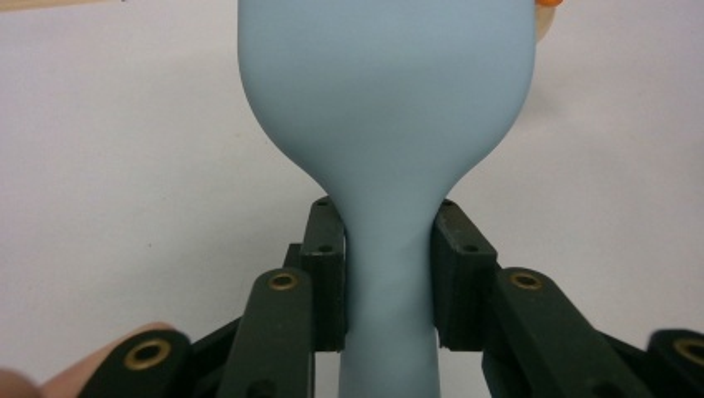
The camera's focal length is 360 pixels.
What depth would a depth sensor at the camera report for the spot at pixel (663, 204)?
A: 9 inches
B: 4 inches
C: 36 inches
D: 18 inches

A

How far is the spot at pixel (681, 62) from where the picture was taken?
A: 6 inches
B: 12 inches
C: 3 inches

B

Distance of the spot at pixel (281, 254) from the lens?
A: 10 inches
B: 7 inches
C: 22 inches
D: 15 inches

B

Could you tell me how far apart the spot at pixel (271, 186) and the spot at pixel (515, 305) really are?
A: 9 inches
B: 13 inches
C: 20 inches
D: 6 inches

D

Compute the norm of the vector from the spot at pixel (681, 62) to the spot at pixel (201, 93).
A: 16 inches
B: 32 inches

A

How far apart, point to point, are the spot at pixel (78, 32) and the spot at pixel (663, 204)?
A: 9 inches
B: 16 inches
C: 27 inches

B

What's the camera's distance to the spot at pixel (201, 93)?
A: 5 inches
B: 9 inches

B

